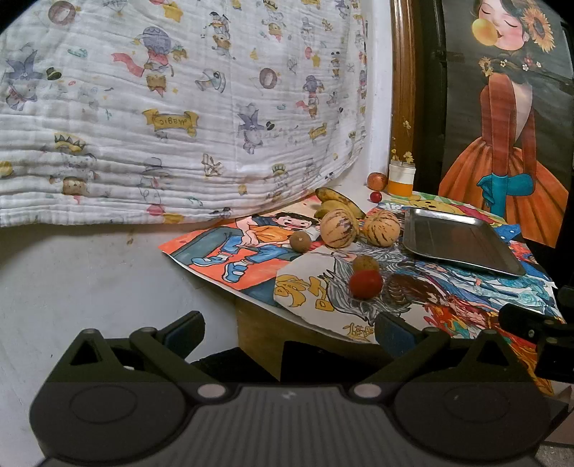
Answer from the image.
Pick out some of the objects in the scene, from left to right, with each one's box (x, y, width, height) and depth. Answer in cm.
1. yellow banana: [315, 187, 51, 32]; 49.5 cm
2. yellow banana: [315, 200, 39, 19]; 45.6 cm
3. striped yellow melon: [320, 208, 38, 40]; 33.8 cm
4. red tomato: [349, 270, 34, 30]; 23.7 cm
5. striped yellow melon: [362, 210, 38, 37]; 35.1 cm
6. red apple: [367, 172, 21, 19]; 80.0 cm
7. red tomato: [370, 191, 12, 12]; 65.1 cm
8. orange and white jar: [387, 161, 29, 36]; 72.3 cm
9. silver metal tray: [403, 208, 123, 68]; 42.0 cm

